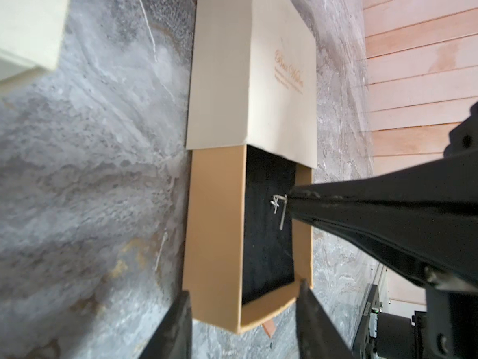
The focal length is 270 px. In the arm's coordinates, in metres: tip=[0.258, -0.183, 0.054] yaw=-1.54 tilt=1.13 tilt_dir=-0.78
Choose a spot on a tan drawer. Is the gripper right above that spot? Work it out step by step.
Tan drawer: pixel (214, 232)
Spot straight below the gripper: (165, 280)
Offset right in the image ≈ 0.008 m
Offset up in the image ≈ 0.019 m
Image right, in the arm's axes = (cos(yaw), sin(yaw)) = (cos(-1.54), sin(-1.54)) = (0.031, -1.000)
Image up, in the arm's axes = (-sin(yaw), cos(yaw)) = (1.000, 0.031)
Move = offset right × image right + offset up × image up = 0.008 × (0.031, -1.000) + 0.019 × (1.000, 0.031) = (0.019, -0.007) m
New position = tip + move = (0.258, -0.183) + (0.019, -0.007) = (0.277, -0.190) m
Distance to move = √(0.019² + (-0.007)²) = 0.02025 m
Lined up (within 0.02 m)? 0.02025 ≥ 0.02, so no
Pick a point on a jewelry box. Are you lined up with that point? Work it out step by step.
Jewelry box: pixel (254, 63)
Spot straight below the gripper: (165, 280)
Offset right in the image ≈ 0.009 m
Offset up in the image ≈ 0.086 m
Image right, in the arm's axes = (cos(yaw), sin(yaw)) = (cos(-1.54), sin(-1.54)) = (0.031, -1.000)
Image up, in the arm's axes = (-sin(yaw), cos(yaw)) = (1.000, 0.031)
Move = offset right × image right + offset up × image up = 0.009 × (0.031, -1.000) + 0.086 × (1.000, 0.031) = (0.086, -0.006) m
New position = tip + move = (0.258, -0.183) + (0.086, -0.006) = (0.344, -0.189) m
Distance to move = √(0.086² + (-0.006)²) = 0.086 m
Lined up (within 0.02 m)? 0.086 ≥ 0.02, so no
